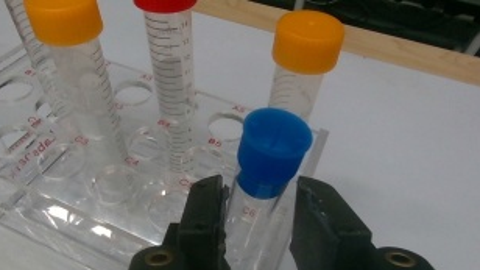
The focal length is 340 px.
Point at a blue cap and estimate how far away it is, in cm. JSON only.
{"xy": [275, 144], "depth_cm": 6.3}
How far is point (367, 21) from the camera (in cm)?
165.7
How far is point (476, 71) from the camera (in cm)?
35.4
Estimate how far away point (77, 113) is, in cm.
13.0
